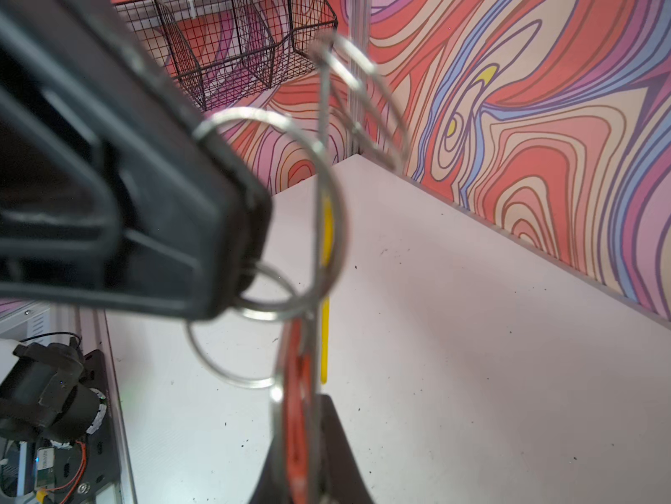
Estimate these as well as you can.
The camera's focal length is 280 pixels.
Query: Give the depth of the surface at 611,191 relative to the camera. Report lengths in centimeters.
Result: around 48.6 centimeters
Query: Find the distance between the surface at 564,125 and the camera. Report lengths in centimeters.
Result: around 49.3 centimeters
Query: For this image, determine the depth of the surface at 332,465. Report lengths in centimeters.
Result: around 6.5 centimeters
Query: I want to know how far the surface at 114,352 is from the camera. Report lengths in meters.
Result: around 0.432 meters
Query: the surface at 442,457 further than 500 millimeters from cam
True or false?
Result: false
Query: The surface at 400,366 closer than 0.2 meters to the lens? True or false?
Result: false
